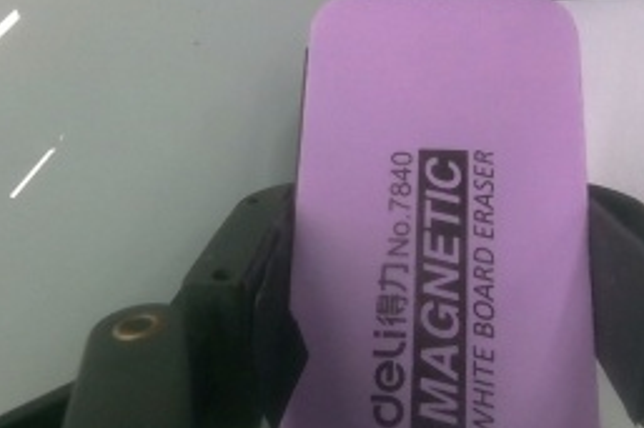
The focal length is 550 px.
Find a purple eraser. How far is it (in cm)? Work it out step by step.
Pixel: (444, 401)
Edge pixels: (296, 241), (585, 241)
Apparent size = 585 - 296 = 289 px
Actual size: about 4.5 cm
Distance from the camera = focal length * actual size / apparent size = 550 * 4.5 / 289 = 8.6 cm
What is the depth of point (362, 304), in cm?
8.3
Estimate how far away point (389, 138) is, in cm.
8.8
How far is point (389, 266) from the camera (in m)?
0.085
